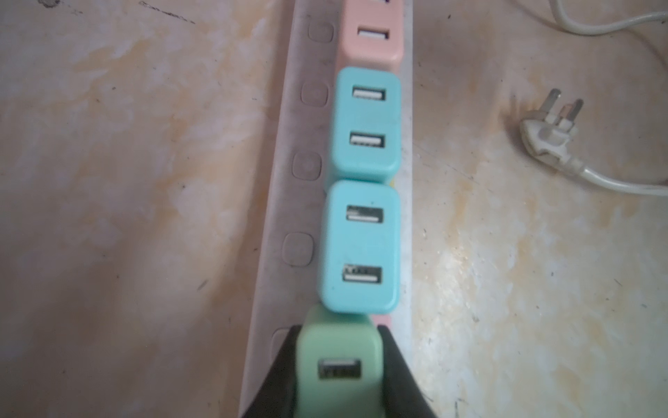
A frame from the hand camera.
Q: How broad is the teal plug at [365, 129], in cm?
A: 2.6cm
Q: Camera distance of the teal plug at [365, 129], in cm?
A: 8.8cm
